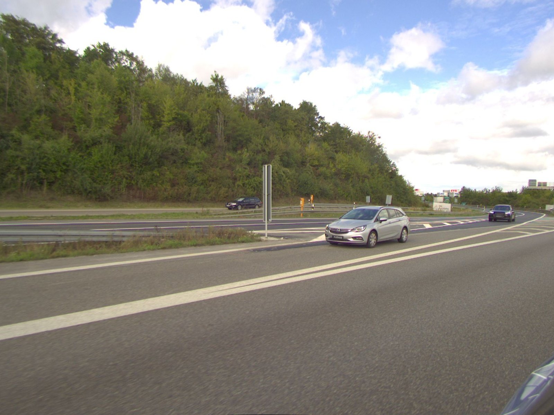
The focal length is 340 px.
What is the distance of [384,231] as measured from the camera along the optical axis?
507 inches

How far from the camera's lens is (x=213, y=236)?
1439 centimetres

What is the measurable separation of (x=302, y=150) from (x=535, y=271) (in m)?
63.6

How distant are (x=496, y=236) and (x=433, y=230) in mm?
3972

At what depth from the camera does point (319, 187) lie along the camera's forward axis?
6280 centimetres

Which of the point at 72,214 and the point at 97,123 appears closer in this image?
the point at 72,214

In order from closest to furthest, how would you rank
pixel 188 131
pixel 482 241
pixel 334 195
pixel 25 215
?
pixel 482 241
pixel 25 215
pixel 188 131
pixel 334 195

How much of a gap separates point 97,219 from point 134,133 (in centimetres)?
2047

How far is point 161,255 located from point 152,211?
22340 millimetres

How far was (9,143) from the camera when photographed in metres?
30.9

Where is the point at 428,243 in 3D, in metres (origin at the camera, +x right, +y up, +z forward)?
(5.88, -1.35, 13.59)

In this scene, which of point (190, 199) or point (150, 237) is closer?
point (150, 237)

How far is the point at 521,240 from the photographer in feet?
50.2

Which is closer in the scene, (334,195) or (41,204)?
(41,204)

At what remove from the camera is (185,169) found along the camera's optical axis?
147 feet

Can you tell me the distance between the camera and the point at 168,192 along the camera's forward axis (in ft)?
132

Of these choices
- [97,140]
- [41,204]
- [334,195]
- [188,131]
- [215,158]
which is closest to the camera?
[41,204]

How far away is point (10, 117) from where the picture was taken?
3314 cm

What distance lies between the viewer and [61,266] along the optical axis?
26.2 feet

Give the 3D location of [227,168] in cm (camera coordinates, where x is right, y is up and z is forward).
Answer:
(-730, 555, 5036)

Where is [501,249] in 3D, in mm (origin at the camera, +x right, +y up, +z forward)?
(7717, -1374, 12080)

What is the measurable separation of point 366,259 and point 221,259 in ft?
12.8

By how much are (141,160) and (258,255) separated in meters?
33.3
